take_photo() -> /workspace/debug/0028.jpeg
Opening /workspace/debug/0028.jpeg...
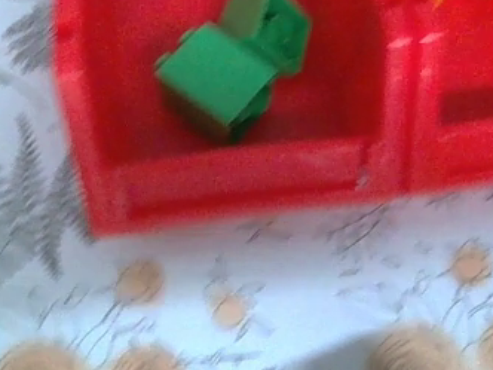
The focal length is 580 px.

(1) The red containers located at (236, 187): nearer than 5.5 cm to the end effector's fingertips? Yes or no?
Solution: No
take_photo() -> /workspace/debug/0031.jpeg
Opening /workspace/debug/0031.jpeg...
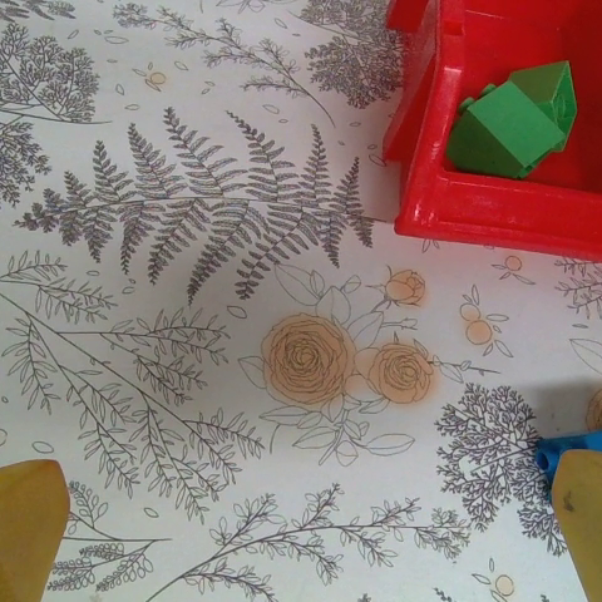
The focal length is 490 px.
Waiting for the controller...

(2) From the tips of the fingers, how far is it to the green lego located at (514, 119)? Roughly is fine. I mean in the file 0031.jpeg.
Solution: 20 cm
